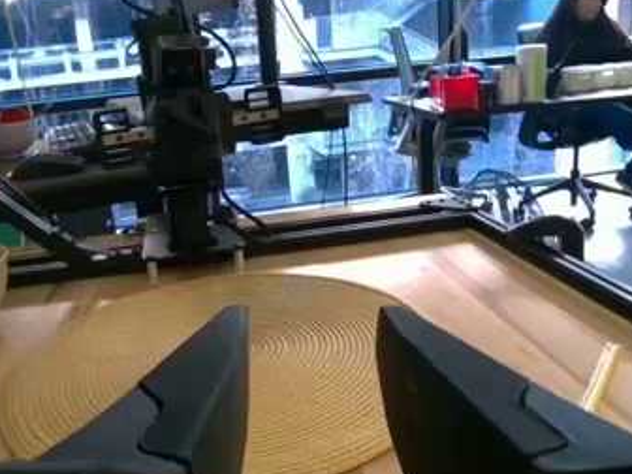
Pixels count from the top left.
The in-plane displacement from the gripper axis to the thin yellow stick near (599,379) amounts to 22.2 cm to the right and 19.2 cm down.
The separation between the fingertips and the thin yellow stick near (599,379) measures 39.5 cm.
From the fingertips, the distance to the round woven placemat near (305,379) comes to 36.0 cm.
